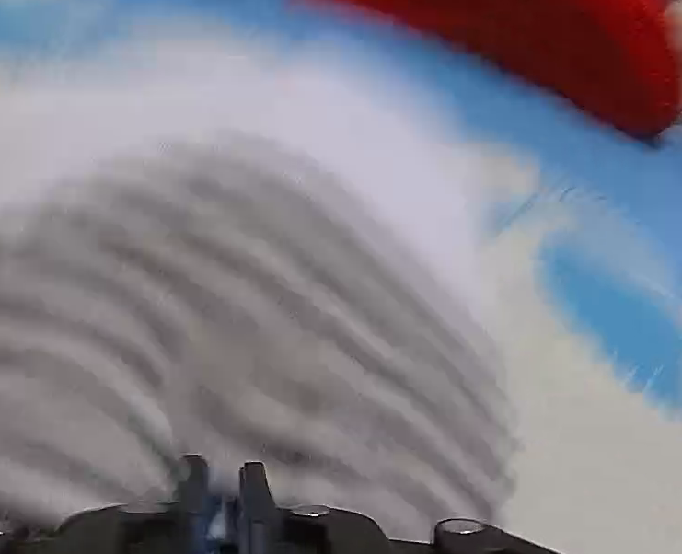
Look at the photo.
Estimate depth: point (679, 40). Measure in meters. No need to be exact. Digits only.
0.82
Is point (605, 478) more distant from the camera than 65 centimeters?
no
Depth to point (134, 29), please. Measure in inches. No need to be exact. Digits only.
26
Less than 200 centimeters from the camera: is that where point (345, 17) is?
yes
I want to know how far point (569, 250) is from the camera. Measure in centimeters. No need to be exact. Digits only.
52
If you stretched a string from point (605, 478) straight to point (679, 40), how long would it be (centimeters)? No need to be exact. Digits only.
74
